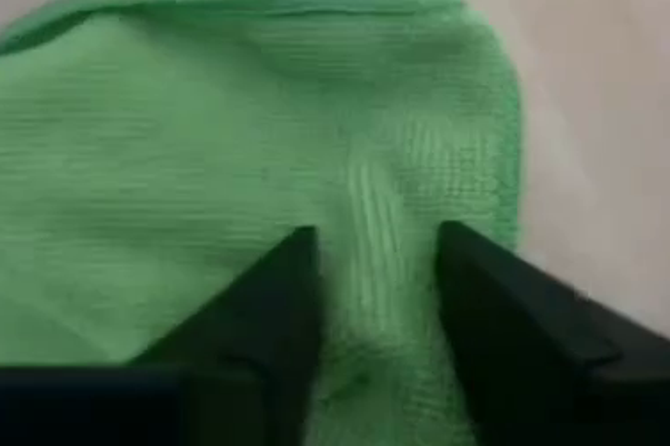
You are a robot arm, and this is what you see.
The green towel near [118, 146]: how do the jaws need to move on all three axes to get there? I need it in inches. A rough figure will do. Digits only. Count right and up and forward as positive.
[-2, 1, 0]
